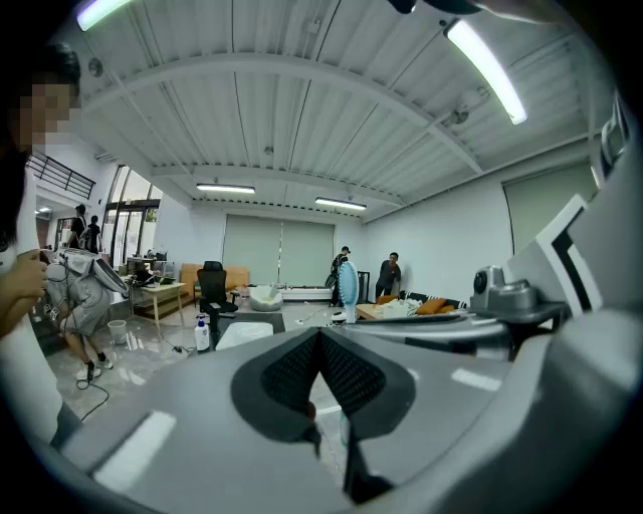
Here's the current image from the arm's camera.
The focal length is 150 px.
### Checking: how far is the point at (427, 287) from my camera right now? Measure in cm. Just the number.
285.8

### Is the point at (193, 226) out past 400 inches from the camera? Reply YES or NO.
NO

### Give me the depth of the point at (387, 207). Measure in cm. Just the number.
399.5

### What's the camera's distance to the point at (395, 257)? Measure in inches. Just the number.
137.6

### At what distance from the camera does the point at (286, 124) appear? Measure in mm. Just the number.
1596

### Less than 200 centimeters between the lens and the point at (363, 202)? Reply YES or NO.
NO

